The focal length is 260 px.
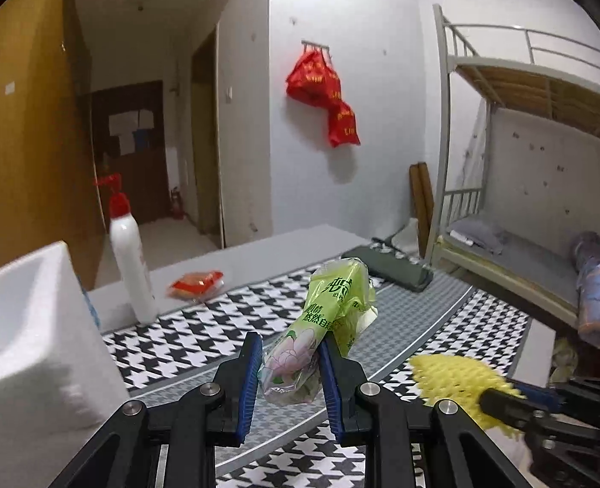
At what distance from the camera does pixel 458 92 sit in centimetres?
169.1

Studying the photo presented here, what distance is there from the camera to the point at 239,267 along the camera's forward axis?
459 mm

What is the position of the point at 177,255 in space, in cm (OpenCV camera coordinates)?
(-117.4, 8.8, 232.9)

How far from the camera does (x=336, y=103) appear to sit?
4.387 feet

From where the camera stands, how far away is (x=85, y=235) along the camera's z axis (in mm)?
1791

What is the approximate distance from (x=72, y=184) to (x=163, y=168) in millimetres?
1808

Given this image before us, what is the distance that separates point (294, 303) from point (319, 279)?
0.806 ft

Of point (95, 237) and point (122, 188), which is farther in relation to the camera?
point (122, 188)

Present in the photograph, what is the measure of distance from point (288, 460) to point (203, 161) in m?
2.794

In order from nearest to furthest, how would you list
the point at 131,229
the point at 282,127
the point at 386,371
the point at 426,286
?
the point at 386,371
the point at 131,229
the point at 426,286
the point at 282,127

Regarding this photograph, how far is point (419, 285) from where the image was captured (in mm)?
384

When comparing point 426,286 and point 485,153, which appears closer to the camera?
point 426,286

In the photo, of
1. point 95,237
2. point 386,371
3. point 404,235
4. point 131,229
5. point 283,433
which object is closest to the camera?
point 283,433

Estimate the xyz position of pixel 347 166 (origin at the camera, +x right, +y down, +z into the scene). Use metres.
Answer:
(0.312, -0.512, 1.657)

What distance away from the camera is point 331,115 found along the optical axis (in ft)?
4.677

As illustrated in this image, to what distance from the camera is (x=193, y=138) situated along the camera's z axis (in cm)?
241.8

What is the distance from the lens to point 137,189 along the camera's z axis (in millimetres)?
3109

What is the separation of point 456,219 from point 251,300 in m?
1.691

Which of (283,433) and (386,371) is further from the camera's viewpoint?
(386,371)

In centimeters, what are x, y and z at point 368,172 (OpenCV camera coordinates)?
(48.6, -51.5, 179.4)

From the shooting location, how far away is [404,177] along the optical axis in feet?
6.800

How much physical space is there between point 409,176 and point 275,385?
2331 millimetres

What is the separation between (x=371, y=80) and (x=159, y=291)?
1855 millimetres
